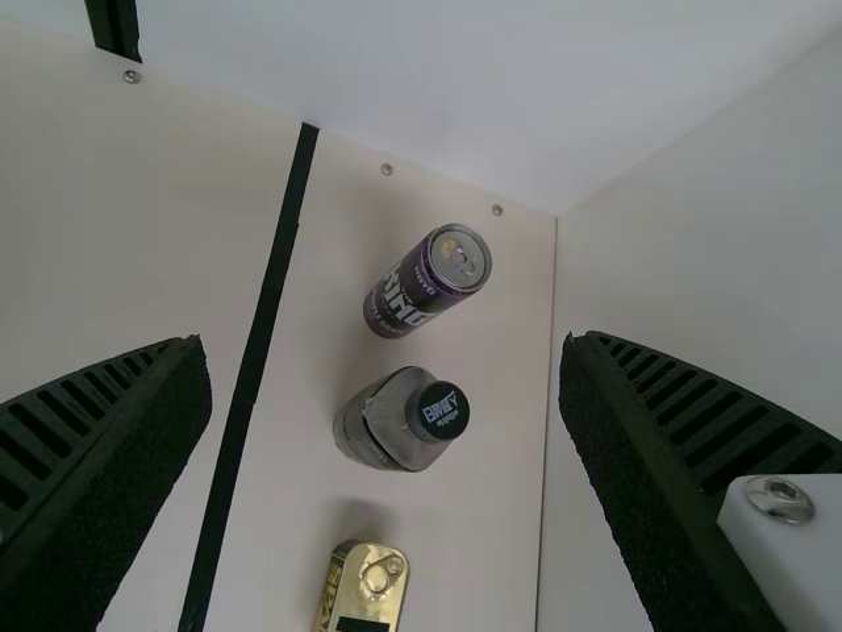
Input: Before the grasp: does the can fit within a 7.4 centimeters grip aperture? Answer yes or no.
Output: Yes.
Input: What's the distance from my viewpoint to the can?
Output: 38.4 centimeters.
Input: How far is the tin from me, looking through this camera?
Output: 39.6 centimeters.
